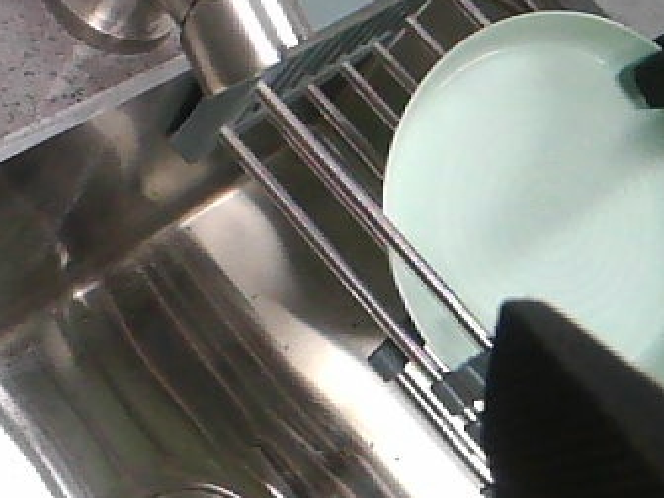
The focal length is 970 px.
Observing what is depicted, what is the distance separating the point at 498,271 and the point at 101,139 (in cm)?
21.3

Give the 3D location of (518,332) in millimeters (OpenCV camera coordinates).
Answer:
(20, 9, 113)

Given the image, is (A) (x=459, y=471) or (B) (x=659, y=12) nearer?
(A) (x=459, y=471)

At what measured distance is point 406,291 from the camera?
433 millimetres

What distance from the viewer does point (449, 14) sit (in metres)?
0.544

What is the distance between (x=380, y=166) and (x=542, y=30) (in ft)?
0.369

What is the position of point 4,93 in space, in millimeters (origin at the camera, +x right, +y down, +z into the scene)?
(-105, -49, 302)

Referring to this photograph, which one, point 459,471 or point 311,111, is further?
point 459,471

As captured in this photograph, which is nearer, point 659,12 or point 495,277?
point 495,277

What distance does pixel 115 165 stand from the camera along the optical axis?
0.385 metres

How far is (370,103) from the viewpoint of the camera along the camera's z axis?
1.638ft

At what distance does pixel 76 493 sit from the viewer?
1.547 feet

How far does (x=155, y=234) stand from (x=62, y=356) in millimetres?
78

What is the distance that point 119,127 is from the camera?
35.4 centimetres

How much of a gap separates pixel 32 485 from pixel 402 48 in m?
0.301

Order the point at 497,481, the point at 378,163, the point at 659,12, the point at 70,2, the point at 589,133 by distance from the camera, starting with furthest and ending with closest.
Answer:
the point at 659,12, the point at 589,133, the point at 378,163, the point at 70,2, the point at 497,481

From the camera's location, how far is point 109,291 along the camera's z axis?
50.2 cm

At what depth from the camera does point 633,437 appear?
91 mm

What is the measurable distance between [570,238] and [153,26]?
0.852 ft

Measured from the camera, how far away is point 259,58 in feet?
0.979

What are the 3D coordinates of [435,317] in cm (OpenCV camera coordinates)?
(4.5, 2.9, 43.9)

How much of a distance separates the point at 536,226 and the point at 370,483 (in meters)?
0.165

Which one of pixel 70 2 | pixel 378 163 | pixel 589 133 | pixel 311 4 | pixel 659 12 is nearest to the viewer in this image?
pixel 70 2
